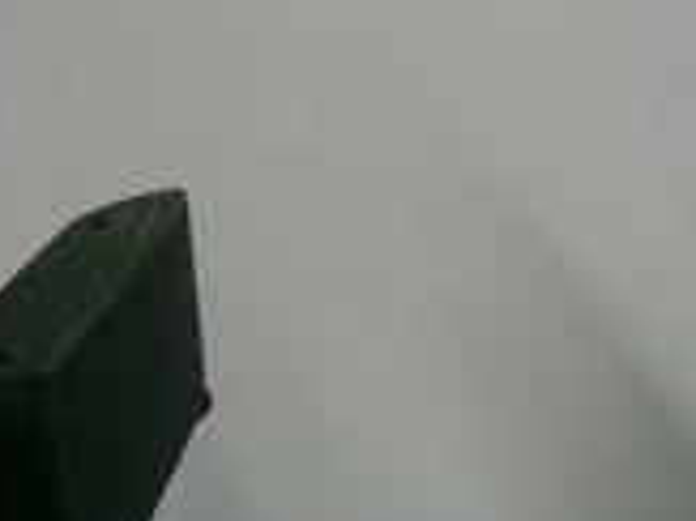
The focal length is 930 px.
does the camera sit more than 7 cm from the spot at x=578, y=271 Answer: Yes
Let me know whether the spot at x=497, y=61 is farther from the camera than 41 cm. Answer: No
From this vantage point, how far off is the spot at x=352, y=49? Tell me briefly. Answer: In camera coordinates, the spot at x=352, y=49 has a depth of 20.4 cm.
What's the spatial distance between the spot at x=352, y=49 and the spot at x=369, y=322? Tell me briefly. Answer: Measured point to point, the spot at x=352, y=49 and the spot at x=369, y=322 are 6.8 cm apart.
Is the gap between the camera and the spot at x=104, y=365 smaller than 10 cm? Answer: Yes
